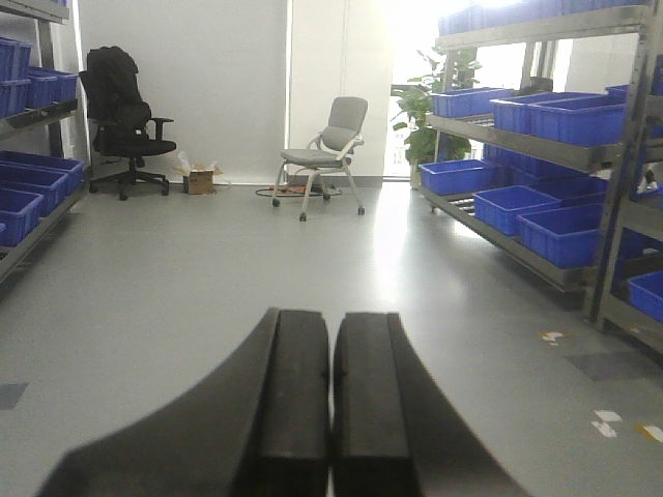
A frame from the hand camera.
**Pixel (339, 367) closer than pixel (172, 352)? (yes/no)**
yes

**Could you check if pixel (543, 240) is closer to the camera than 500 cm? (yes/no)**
yes

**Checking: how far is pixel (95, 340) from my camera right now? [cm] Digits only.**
191

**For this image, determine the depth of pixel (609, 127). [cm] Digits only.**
213

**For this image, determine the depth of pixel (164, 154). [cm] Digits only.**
431

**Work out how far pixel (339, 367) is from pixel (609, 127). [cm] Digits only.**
239

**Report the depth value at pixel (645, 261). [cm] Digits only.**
225

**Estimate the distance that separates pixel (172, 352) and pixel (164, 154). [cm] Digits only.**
280

